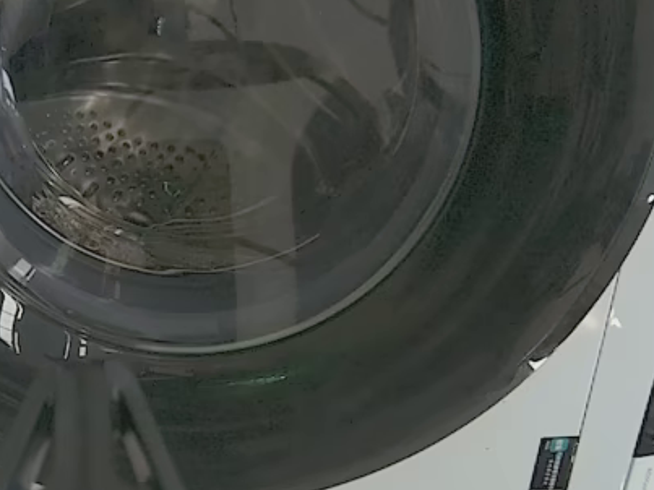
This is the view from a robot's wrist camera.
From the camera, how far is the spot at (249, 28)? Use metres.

0.424 metres

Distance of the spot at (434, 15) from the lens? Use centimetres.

42.3 centimetres

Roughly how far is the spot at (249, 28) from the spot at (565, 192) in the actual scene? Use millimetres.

174 millimetres

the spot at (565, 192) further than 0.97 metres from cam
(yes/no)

no

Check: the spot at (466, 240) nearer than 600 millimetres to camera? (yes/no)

yes

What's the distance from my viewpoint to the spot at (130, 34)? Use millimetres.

414 millimetres

